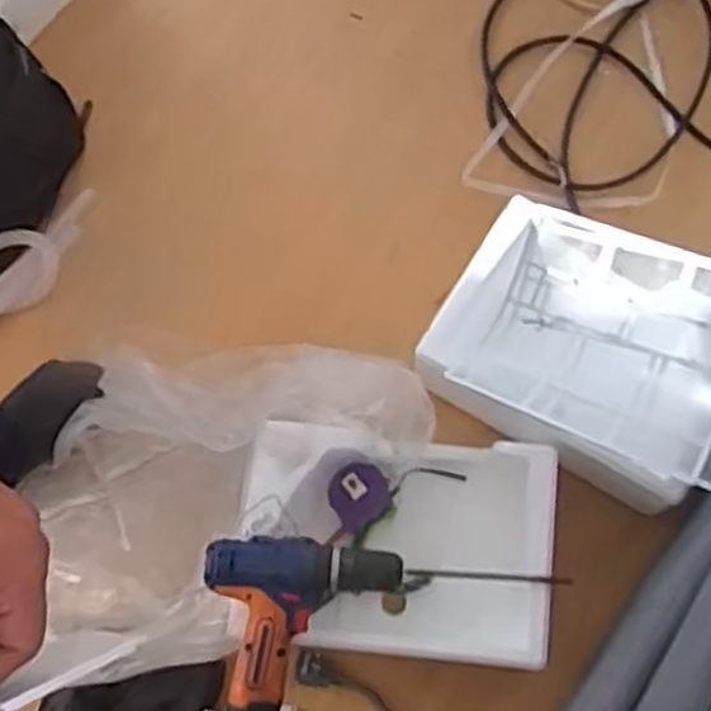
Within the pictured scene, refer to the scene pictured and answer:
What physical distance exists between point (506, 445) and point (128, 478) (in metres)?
0.439

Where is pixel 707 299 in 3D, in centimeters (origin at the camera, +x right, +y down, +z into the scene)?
(40.8, -6.5, 100.8)

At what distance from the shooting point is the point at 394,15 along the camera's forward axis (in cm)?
129.9

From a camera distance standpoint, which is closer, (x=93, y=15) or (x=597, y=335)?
(x=597, y=335)

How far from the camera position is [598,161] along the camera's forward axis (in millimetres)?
1181

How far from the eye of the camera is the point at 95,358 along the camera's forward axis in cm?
113.4

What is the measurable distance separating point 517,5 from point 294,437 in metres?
0.707

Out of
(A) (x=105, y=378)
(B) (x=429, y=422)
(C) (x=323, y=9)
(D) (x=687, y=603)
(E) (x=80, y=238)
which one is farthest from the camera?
(C) (x=323, y=9)

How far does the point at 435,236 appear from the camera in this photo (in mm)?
1153

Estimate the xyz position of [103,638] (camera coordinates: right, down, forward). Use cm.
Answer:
(-26.9, 30.4, 98.1)

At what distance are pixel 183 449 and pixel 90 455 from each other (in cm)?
10.4

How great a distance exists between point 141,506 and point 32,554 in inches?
25.44

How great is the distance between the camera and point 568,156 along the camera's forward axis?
3.877 ft

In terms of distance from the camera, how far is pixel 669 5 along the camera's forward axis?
1.249m

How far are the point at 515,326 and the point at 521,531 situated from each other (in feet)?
0.787

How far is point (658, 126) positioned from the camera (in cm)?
120.4

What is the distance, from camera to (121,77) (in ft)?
4.249

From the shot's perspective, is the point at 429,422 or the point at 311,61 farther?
the point at 311,61

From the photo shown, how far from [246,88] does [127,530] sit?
0.634 m

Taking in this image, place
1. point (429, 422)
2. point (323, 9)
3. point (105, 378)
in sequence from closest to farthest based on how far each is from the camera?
point (429, 422) → point (105, 378) → point (323, 9)

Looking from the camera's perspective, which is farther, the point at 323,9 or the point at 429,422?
the point at 323,9

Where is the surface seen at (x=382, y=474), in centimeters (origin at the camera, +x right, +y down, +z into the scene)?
(3.1, 13.8, 103.2)

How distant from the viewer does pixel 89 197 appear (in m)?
1.210
